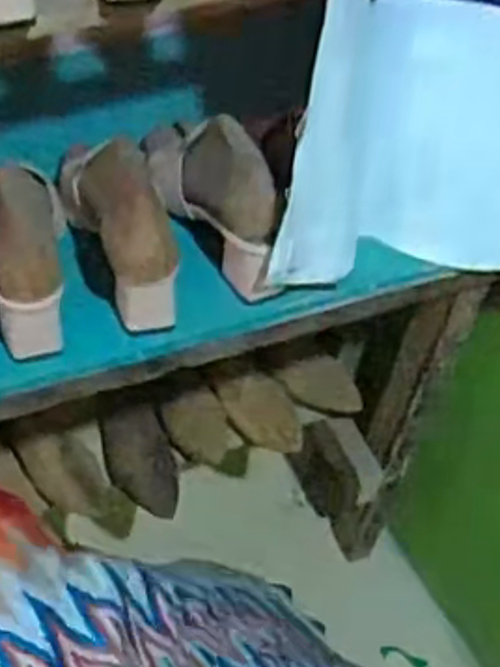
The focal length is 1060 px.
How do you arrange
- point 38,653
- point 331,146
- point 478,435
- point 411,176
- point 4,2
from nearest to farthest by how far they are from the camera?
1. point 38,653
2. point 4,2
3. point 331,146
4. point 411,176
5. point 478,435

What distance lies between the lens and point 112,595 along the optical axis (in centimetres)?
71.0

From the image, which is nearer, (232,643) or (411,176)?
(232,643)

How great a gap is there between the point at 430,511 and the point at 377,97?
0.629m

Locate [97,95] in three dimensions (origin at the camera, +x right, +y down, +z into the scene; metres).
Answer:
(-0.165, -0.253, 1.168)

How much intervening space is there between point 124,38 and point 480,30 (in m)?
0.425

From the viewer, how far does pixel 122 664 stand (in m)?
0.646

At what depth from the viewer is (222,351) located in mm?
948

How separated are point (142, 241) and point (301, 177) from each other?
0.444 ft

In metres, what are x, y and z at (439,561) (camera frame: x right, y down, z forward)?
(0.245, 0.297, 1.379)

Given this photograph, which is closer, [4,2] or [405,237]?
[4,2]

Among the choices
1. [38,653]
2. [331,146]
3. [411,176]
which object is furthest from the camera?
[411,176]

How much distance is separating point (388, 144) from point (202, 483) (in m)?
0.708

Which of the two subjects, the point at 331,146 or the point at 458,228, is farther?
the point at 458,228

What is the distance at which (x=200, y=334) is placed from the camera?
930mm

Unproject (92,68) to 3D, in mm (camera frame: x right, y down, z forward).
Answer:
(-169, -279, 1155)

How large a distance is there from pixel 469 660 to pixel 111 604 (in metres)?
0.792

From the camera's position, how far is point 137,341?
0.902 metres

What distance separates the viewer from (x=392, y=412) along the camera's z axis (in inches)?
49.34

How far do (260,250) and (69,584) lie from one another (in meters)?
0.331

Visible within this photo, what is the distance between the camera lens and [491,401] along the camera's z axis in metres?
1.220

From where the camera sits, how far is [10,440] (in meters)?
1.239

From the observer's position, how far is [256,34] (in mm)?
1088
